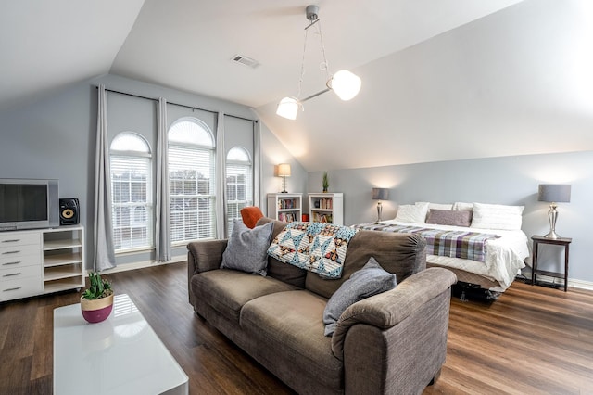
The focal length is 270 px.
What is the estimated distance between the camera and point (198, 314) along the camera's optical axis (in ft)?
8.53

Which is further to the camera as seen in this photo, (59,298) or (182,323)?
(59,298)

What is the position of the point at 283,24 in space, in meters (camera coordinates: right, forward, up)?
(-0.14, 2.77, 1.74)

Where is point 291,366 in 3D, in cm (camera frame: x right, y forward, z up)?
(-3, 153, -94)

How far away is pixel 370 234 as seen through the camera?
6.71 feet

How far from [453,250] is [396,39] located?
2455 mm

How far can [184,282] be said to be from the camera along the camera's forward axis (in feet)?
11.9

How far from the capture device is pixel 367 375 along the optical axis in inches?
46.9

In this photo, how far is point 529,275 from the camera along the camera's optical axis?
12.3 feet

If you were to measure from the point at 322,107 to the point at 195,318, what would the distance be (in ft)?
12.5

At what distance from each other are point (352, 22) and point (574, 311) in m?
3.65

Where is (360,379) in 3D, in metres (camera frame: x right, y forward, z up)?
(0.29, 1.22, -0.81)

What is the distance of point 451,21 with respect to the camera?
2.76 metres

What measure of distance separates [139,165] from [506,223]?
17.9ft

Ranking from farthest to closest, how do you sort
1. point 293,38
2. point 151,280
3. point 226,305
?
1. point 151,280
2. point 293,38
3. point 226,305

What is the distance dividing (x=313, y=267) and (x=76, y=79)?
3718 millimetres

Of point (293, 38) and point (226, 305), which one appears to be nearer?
point (226, 305)

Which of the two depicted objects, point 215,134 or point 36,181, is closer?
point 36,181

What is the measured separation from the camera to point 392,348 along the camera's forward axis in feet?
3.83

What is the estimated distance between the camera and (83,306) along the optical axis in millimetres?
1684

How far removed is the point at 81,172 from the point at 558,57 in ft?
19.2

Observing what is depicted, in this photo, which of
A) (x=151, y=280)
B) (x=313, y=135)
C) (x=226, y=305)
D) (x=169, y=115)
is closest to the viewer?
(x=226, y=305)

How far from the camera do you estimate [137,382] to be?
4.00 feet
